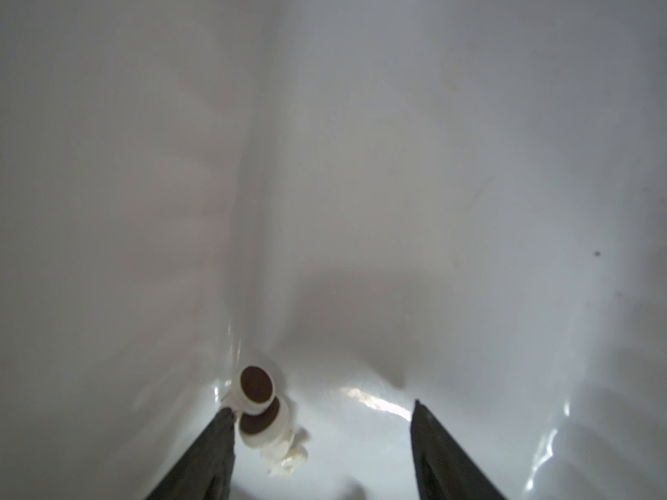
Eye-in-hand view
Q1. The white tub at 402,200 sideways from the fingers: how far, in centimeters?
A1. right 2.8 cm

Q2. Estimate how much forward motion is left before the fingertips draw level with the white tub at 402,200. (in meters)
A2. approx. 0.032 m

